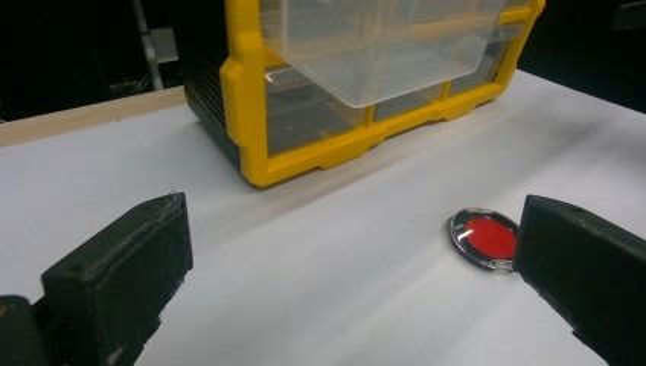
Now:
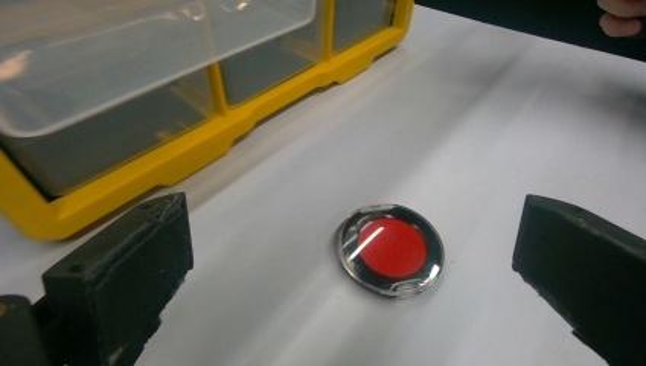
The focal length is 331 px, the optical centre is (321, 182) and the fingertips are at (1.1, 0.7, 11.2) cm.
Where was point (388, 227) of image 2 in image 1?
[488, 224]
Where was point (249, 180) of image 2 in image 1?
[380, 176]
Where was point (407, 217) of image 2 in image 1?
[502, 221]
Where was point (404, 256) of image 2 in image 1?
[501, 245]
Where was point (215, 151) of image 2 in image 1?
[357, 152]
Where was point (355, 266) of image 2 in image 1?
[463, 243]
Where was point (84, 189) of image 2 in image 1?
[283, 156]
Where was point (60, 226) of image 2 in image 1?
[265, 177]
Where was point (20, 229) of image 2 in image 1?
[250, 172]
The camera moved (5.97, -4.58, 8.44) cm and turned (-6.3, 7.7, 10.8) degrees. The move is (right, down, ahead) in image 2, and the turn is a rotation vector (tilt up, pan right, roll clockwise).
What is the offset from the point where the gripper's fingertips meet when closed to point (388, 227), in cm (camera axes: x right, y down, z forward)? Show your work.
Same point in image 1: (488, 224)
Lens distortion: small
Corrected for the turn = (488, 224) rotated by (6.3, -7.7, -10.8) degrees = (436, 160)
Parallax in y = 160 − 227 = -67 px
Pixels from centre = 160 − 182 = -22 px
Depth = (focal length × move down − pixels from centre × move ahead) ÷ parallax = (331 × (-4.58) − (-22) × 8.44) ÷ (-67) = (-1515.98 − (-185.68)) ÷ (-67) = -1330.3 ÷ (-67) = 19.9 cm
Right of the camera = (x − centre x) × depth ÷ focal length = (388 − 321) × 19.9 ÷ 331 = 4.0 cm
Down from the camera = (y − centre y) × depth ÷ focal length = (227 − 182) × 19.9 ÷ 331 = 2.7 cm
Offset = (right, down, depth) − fingertips = (4.0, 2.7, 19.9) − (1.1, 0.7, 11.2) = (2.9, 2.0, 8.7) cm
Between the fingers? no
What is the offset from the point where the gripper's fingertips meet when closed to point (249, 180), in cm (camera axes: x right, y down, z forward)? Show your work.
Same point in image 1: (380, 176)
Lens distortion: small
Corrected for the turn = (380, 176) rotated by (6.3, -7.7, -10.8) degrees = (330, 133)
Parallax in x = 330 − 249 = 81 px
Pixels from centre = 330 − 321 = 9 px
Depth = (focal length × move right − pixels from centre × move ahead) ÷ parallax = (331 × 5.97 − 9 × 8.44) ÷ 81 = (1976.07 − 75.96) ÷ 81 = 1900.11 ÷ 81 = 23.5 cm
Right of the camera = (x − centre x) × depth ÷ focal length = (249 − 321) × 23.5 ÷ 331 = -5.1 cm
Down from the camera = (y − centre y) × depth ÷ focal length = (180 − 182) × 23.5 ÷ 331 = -0.1 cm
Offset = (right, down, depth) − fingertips = (-5.1, -0.1, 23.5) − (1.1, 0.7, 11.2) = (-6.2, -0.8, 12.3) cm
Between the fingers? no
